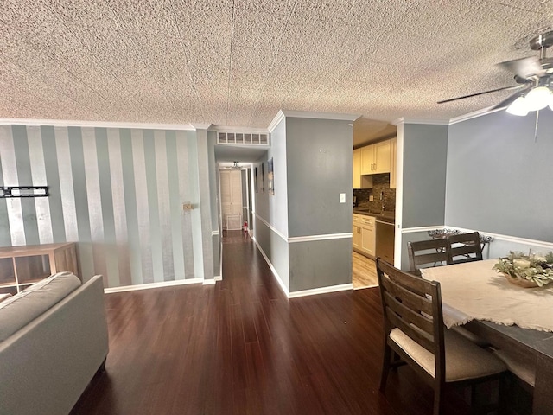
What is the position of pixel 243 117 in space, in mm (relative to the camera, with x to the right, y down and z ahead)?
(-437, -1186, 2916)

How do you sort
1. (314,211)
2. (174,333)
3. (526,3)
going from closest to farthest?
1. (526,3)
2. (174,333)
3. (314,211)

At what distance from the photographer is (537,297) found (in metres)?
1.29

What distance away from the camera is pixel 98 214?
308cm

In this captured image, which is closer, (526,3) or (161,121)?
(526,3)

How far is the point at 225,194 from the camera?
761 centimetres

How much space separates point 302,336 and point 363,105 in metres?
2.58

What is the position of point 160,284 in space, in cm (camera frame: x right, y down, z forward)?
(-173, 115, 331)

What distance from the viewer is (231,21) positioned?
4.06 feet

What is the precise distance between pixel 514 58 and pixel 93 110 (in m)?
3.96

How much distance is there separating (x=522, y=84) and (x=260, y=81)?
1.91 m

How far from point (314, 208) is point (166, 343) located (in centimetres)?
214

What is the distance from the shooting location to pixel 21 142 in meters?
2.84

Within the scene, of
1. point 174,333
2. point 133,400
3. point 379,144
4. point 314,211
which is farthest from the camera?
point 379,144

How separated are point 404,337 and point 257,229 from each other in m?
4.29

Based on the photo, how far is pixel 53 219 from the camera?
2963 mm

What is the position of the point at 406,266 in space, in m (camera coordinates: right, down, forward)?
(1.97, 0.90, 3.36)

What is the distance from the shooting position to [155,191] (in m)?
3.23

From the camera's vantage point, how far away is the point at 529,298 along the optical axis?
128 centimetres

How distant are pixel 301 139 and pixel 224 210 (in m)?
5.42

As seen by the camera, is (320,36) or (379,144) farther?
(379,144)

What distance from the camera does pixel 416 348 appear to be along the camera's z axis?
1291mm
